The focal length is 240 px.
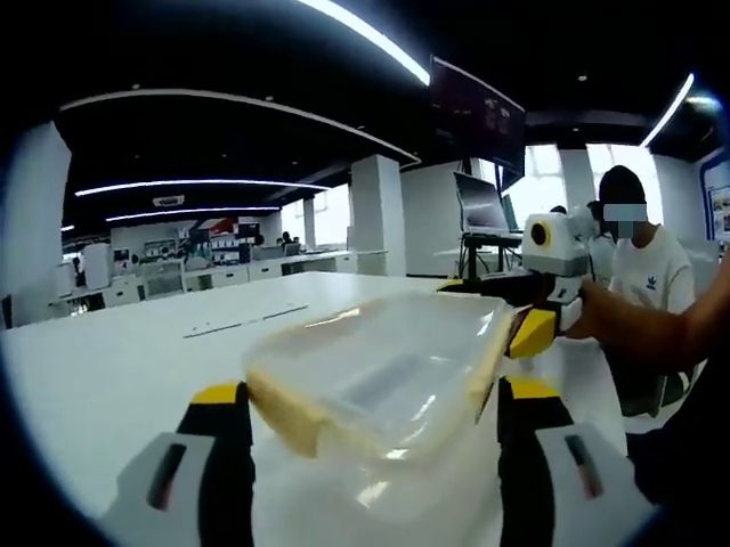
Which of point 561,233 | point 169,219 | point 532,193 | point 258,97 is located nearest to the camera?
point 561,233

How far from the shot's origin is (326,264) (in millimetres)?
3066

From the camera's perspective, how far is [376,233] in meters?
4.29

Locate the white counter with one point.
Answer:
(127, 366)

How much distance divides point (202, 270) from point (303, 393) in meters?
2.75

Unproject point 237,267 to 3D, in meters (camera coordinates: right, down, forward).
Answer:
(-1.332, -0.053, 2.147)

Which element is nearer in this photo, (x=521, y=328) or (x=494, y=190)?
(x=521, y=328)

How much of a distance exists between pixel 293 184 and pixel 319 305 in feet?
17.33

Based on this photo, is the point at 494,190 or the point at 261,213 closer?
the point at 494,190

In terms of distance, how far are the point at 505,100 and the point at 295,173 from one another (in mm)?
4900

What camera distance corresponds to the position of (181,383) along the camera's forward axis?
0.19 meters

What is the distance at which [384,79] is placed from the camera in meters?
2.13

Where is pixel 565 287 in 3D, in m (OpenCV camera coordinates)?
(0.171, 0.013, 0.162)

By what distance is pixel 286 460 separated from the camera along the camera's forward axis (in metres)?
0.12

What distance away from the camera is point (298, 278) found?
1.01 meters

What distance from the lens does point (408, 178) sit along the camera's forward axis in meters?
4.76

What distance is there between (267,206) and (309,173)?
1665mm

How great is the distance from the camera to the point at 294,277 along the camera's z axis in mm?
1085
